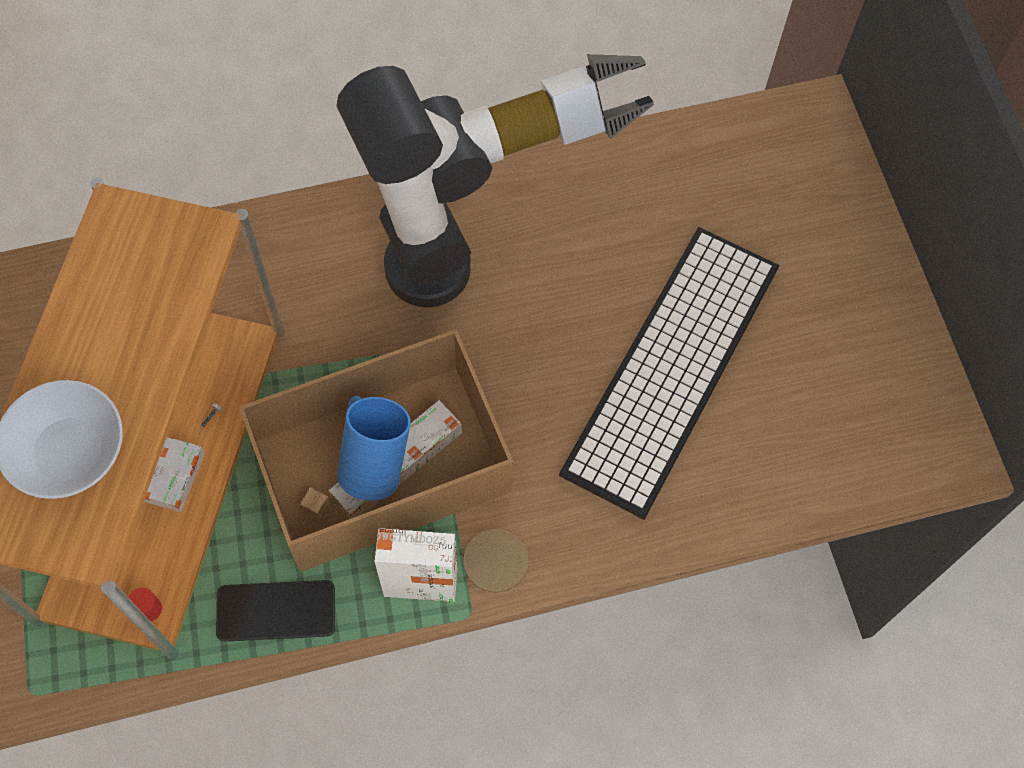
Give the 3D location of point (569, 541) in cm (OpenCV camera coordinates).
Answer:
(7.6, 20.9, 187.9)

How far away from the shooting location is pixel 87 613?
5.950 ft

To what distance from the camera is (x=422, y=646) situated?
105.70 inches

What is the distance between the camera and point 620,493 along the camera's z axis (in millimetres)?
1888

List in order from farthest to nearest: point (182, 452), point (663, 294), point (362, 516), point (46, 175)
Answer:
point (46, 175), point (663, 294), point (182, 452), point (362, 516)

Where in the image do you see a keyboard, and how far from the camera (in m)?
(669, 373), 1.961 m

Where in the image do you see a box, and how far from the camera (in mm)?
(416,564), 1688 mm

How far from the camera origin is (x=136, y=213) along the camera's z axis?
5.519 feet

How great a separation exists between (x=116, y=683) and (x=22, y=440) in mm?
402

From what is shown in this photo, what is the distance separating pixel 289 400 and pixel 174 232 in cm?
28.7

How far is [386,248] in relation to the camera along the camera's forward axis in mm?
2011

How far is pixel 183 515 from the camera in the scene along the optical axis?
1867mm

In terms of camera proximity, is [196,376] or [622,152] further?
[622,152]

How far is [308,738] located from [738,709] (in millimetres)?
803

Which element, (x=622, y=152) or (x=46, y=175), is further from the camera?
(x=46, y=175)

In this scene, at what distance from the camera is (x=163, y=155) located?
10.167 ft

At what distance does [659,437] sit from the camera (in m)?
1.92

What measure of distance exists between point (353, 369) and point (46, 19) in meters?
1.83

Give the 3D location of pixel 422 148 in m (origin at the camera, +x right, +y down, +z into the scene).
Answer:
(-0.104, -0.274, 1.643)
